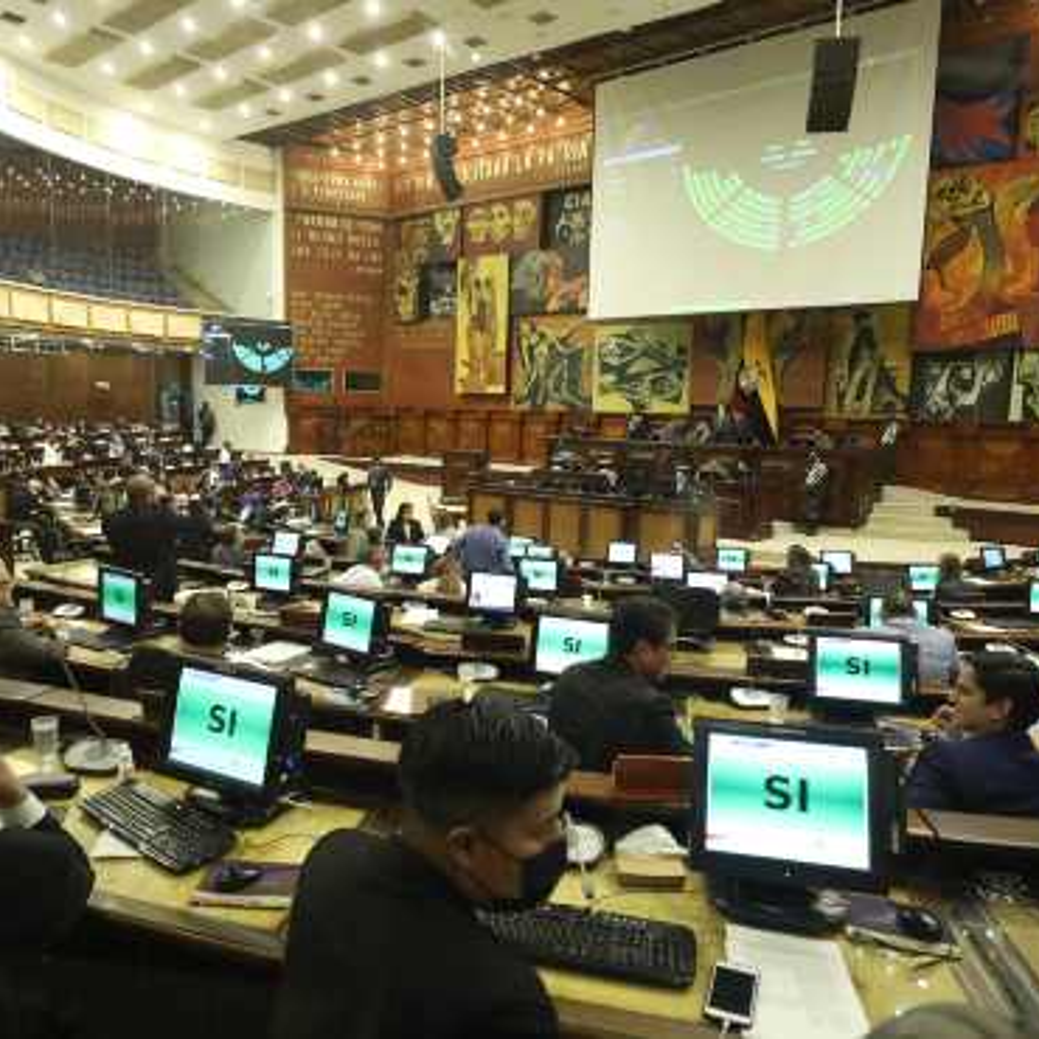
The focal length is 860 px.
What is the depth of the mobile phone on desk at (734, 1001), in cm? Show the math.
Edges: (737, 966), (725, 1030)
Actual size ≈ 13.4 cm
Size in pixels = √((737 - 725)² + (1030 - 966)²) = 65 px
Distance from the camera = focal length × actual size / size in pixels = 860 × 13.4 / 65 = 177.3 cm
